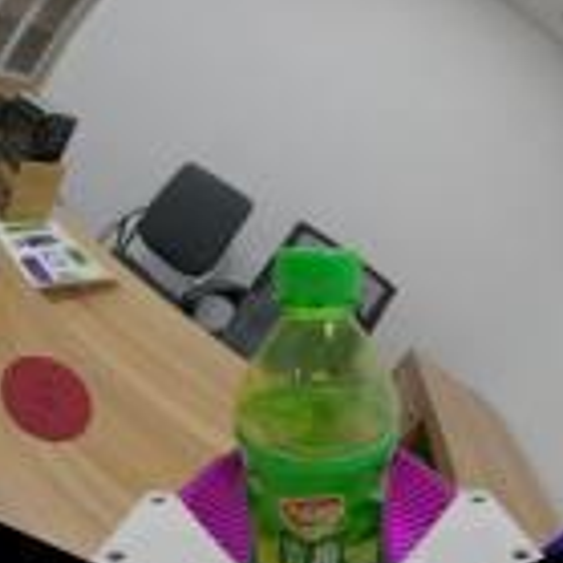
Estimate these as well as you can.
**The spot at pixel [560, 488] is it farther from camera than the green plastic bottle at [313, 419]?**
yes

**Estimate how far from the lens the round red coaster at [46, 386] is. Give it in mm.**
Approximately 239mm.

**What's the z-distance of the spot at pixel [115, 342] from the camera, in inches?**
13.9in from the camera.

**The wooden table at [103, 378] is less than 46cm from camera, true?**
yes

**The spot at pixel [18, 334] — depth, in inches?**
It's about 10.3in away.

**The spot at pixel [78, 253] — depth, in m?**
0.450m.

